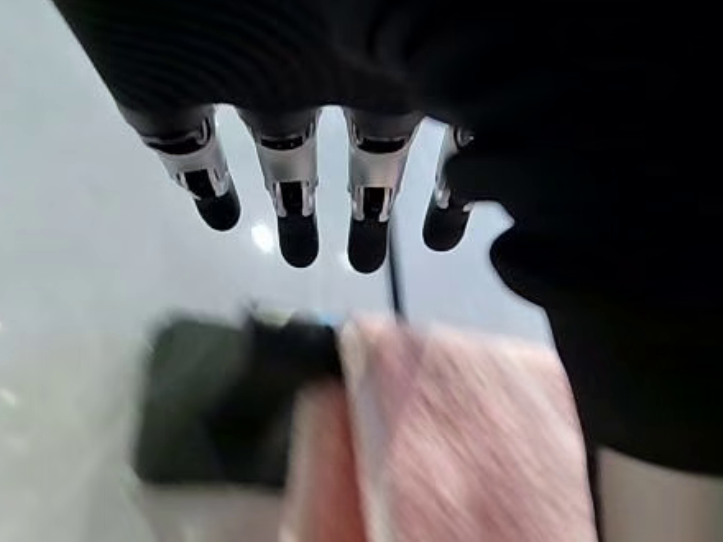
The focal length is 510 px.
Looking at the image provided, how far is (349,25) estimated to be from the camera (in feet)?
0.214

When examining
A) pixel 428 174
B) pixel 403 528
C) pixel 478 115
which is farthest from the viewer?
pixel 428 174

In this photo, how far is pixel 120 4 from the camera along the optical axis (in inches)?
2.70

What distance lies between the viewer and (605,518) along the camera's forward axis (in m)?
0.080

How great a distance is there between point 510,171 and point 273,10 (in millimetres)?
35

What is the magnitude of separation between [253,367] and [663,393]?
146mm

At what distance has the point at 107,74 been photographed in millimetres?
85

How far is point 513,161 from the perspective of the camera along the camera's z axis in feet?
0.202

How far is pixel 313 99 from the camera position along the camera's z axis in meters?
0.087

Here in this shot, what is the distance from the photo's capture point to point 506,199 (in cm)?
6.7

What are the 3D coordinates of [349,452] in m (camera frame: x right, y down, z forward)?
(-0.004, 0.055, 0.148)

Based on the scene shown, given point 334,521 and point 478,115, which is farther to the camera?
point 334,521

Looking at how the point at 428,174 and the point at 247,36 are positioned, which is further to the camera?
the point at 428,174

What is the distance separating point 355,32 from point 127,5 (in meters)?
0.030

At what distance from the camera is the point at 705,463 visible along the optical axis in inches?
2.57

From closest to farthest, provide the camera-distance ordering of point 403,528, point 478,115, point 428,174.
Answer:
point 478,115, point 403,528, point 428,174

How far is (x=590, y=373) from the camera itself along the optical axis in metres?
0.071

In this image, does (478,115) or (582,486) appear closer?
(478,115)

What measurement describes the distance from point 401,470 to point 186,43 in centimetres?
12.1

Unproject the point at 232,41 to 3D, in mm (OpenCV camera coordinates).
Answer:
(-18, -31, 74)

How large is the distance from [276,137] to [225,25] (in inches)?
2.01

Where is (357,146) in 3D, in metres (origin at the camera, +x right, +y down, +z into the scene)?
(-0.001, -0.030, 0.130)

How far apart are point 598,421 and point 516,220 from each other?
0.105 ft
